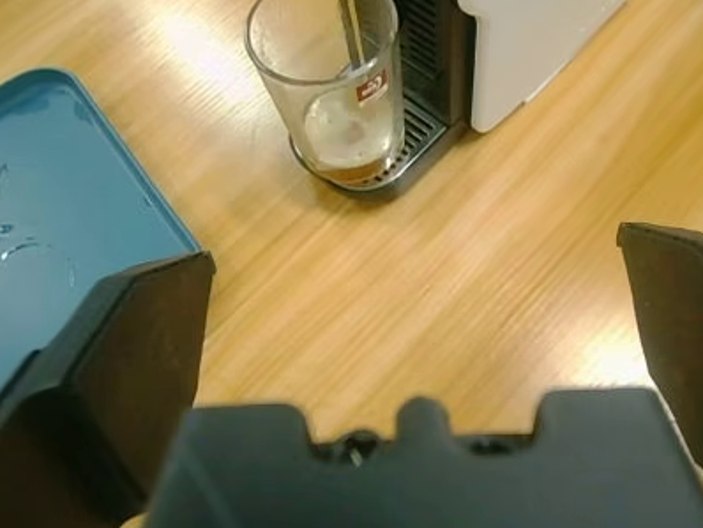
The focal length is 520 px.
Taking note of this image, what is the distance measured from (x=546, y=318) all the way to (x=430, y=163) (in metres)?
0.12

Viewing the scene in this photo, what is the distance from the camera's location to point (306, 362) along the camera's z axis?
0.981 feet

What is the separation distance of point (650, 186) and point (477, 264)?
4.76 inches

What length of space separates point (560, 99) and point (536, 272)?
0.429 ft

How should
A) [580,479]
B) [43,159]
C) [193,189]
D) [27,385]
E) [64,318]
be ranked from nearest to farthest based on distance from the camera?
[580,479], [27,385], [64,318], [193,189], [43,159]

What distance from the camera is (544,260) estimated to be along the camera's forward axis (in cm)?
30.1

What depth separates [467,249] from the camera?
0.31 metres

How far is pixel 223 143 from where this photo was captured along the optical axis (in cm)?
37.5

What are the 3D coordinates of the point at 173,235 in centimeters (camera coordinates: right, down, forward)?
(-11.0, -1.7, 34.7)

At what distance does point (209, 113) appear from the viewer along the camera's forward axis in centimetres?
38.8

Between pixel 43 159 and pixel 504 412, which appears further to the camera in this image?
pixel 43 159

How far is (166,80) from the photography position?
407 mm

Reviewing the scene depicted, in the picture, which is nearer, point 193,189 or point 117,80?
point 193,189

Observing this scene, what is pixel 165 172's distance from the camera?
0.37 meters

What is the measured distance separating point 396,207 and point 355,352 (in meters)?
0.10

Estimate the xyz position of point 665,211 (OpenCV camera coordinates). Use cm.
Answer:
(19.1, -3.3, 30.1)

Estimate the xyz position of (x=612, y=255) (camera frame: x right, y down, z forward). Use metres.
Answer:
(0.154, -0.006, 0.295)

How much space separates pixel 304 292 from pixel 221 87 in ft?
0.57

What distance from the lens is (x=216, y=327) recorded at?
0.32 m

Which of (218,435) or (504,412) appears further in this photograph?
(504,412)

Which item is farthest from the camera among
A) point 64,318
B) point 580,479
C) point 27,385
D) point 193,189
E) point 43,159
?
point 43,159

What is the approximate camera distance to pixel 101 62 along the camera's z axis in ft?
1.39
